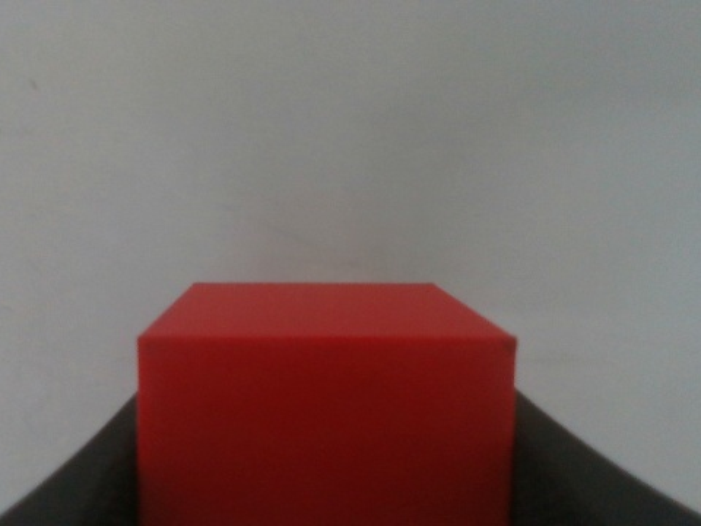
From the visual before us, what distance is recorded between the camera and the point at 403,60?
0.584ft

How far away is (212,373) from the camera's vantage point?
92 mm

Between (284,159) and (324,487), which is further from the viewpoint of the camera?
(284,159)

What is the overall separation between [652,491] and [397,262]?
10.7 centimetres

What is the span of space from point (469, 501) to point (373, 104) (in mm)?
112

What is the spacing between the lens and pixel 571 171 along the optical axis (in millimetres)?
185

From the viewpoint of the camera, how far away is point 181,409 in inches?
3.62

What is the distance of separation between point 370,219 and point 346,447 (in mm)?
94

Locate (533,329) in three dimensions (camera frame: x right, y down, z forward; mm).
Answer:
(51, 18, 187)

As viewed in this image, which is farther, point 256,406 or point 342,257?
point 342,257

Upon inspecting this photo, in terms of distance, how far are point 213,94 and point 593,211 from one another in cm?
10.8

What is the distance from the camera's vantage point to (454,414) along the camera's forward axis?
0.318 ft

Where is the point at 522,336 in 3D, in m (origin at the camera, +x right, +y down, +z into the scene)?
(0.047, 0.020, 0.187)

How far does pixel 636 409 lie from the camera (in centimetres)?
19.1

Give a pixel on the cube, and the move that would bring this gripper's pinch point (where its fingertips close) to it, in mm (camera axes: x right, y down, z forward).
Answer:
[326, 402], offset (0, -9, -25)

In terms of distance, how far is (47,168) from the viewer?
0.561ft

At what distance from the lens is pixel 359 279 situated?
0.181m
